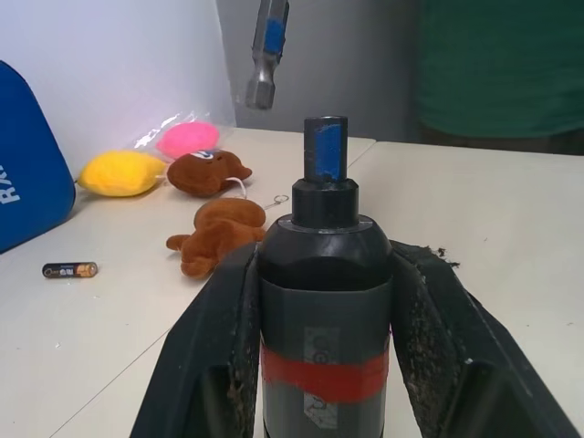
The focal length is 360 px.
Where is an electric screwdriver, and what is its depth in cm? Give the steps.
Position in the image: (325, 309)
Opposite edges: (259, 277), (391, 277)
Apparent size = 391 - 259 = 132 px
Actual size: about 3.1 cm
Depth = focal length * actual size / apparent size = 360 * 3.1 / 132 = 8.5 cm
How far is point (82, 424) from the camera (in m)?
0.213
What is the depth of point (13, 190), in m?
0.405
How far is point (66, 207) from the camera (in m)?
0.461
